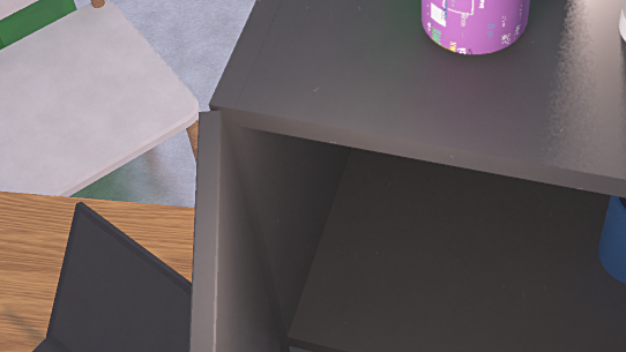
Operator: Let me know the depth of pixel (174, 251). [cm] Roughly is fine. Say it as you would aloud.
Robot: one hundred thirty-one centimetres
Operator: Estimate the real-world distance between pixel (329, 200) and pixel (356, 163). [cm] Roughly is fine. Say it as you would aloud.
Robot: six centimetres
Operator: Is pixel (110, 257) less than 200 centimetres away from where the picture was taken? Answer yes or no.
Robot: yes
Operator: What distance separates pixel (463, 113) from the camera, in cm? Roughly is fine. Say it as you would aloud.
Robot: sixty-one centimetres
